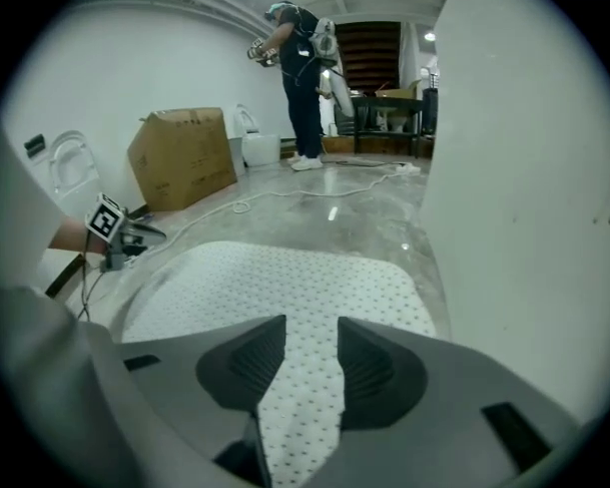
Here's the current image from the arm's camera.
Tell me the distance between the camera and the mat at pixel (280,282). ~28.3 centimeters.
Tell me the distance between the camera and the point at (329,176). ~93.8 centimeters.
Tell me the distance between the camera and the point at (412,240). ~33.9 centimeters.
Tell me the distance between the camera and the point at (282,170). ~135.1 centimeters.
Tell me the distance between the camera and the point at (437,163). ~27.8 centimeters.
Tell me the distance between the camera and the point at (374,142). ~218.3 centimeters.
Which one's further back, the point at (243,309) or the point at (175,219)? The point at (175,219).
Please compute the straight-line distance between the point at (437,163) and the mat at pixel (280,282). ~47.3 centimeters.
